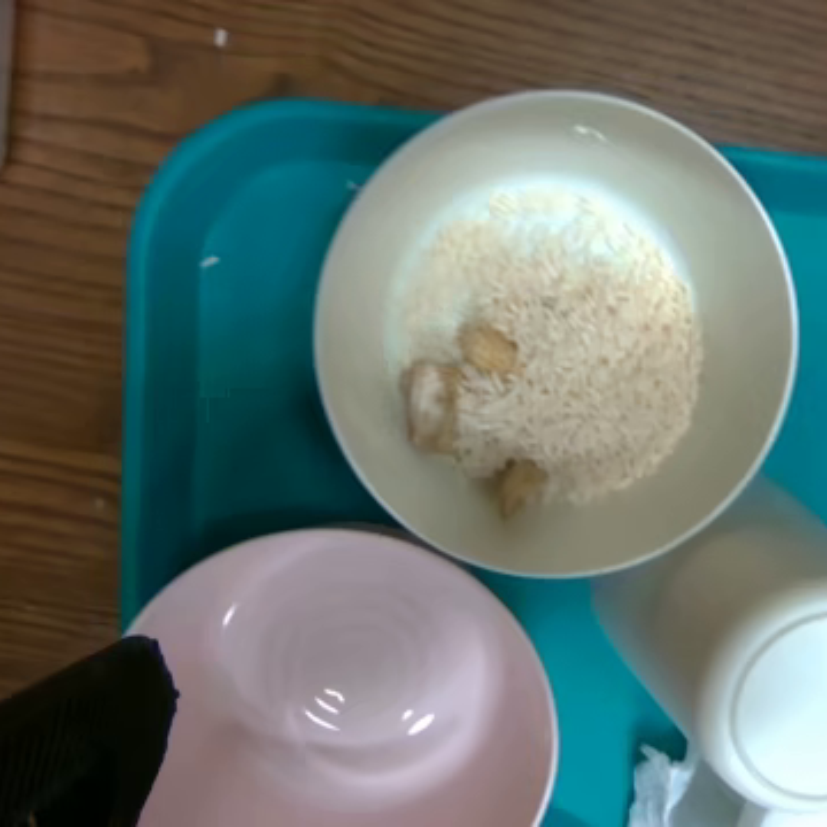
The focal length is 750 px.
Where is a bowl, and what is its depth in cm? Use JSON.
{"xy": [584, 141], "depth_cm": 19.2}
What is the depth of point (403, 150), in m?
0.17
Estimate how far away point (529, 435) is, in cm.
21.7
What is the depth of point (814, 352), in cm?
23.8
